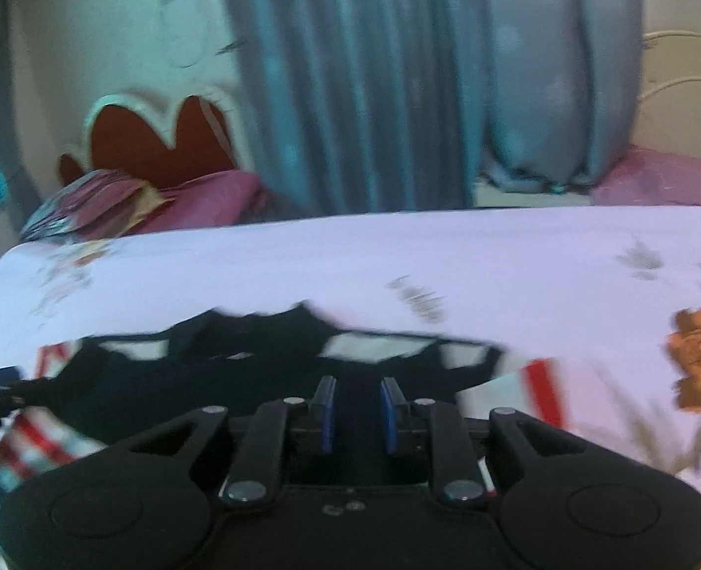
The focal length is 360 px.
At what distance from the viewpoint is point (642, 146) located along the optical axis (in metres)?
0.999

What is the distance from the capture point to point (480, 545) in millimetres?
42

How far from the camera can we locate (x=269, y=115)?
1.301 meters

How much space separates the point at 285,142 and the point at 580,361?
4.477 feet

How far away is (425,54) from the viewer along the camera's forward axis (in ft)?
3.502

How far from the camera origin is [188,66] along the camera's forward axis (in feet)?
4.147

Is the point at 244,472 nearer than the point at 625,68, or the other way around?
the point at 244,472

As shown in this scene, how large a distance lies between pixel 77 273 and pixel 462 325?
1.761 ft

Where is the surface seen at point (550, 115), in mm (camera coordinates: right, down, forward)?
(668, -576, 1016)

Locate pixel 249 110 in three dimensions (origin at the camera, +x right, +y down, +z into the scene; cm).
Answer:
(-40.0, -69.1, 131.1)

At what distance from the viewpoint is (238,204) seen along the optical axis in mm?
1367

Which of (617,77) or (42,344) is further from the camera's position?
(617,77)

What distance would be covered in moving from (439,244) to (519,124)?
1.014 meters

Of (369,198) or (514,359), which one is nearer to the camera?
(514,359)

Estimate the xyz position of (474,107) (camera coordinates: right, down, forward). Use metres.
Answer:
(0.417, -0.611, 1.106)

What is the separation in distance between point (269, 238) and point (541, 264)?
0.286 metres

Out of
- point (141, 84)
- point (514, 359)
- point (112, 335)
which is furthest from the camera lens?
point (141, 84)

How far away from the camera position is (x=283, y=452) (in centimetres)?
7.1

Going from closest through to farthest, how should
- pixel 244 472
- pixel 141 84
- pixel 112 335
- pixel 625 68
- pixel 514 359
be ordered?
pixel 244 472 < pixel 514 359 < pixel 112 335 < pixel 625 68 < pixel 141 84

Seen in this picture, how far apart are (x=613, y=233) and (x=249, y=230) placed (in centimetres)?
41.0

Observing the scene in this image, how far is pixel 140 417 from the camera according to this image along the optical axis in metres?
0.226

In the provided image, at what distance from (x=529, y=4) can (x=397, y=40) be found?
1.599 feet

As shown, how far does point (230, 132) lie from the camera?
1397 millimetres
